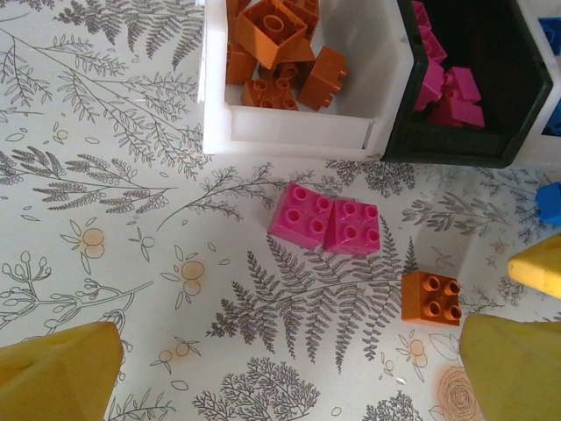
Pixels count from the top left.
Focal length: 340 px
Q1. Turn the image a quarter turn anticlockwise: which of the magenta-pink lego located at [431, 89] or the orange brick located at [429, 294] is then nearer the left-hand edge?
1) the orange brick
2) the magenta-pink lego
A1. 2) the magenta-pink lego

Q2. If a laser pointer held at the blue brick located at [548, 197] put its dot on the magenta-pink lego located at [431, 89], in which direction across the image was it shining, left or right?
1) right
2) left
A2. 2) left

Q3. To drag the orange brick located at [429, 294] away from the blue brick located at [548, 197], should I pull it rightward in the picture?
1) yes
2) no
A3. 2) no

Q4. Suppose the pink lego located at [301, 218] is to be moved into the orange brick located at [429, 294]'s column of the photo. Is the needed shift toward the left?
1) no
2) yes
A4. 1) no

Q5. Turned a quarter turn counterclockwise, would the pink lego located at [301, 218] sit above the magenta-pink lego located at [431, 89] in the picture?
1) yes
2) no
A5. 2) no

